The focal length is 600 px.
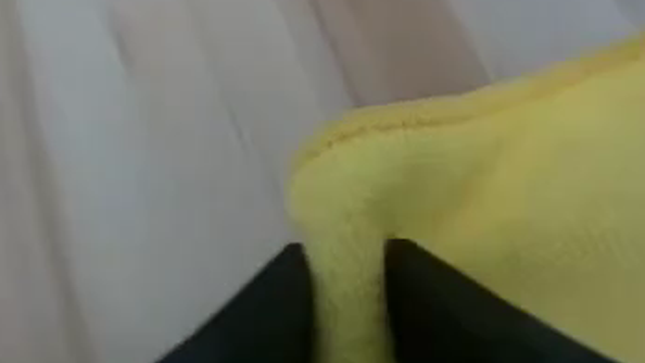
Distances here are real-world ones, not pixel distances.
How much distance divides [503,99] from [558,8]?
0.05 m

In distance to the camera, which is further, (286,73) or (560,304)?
(286,73)

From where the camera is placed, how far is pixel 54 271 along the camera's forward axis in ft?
0.46

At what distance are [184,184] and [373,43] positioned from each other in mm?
63

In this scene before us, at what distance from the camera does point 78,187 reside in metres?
0.15

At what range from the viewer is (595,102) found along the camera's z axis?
0.14m

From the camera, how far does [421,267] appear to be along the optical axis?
92 mm

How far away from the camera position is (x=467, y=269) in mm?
129

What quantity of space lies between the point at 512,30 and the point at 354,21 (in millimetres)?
43

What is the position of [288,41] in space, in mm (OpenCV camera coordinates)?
(-10, -38, 162)

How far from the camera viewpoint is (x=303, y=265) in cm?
9.3

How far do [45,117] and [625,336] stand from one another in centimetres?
14.6

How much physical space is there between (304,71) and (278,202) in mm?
37

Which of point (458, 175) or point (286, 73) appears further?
point (286, 73)

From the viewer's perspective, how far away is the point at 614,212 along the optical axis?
13.5 centimetres

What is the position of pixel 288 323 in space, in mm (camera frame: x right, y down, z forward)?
(-4, 17, 74)

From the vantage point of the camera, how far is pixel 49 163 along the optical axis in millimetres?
148

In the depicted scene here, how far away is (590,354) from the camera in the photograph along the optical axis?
0.07m

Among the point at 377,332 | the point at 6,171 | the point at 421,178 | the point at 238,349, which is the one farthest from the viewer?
the point at 6,171

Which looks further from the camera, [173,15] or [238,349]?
[173,15]

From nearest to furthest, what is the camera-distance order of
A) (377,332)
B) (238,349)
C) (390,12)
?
1. (238,349)
2. (377,332)
3. (390,12)

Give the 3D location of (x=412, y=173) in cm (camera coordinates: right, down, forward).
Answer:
(1.8, -0.2, 12.5)
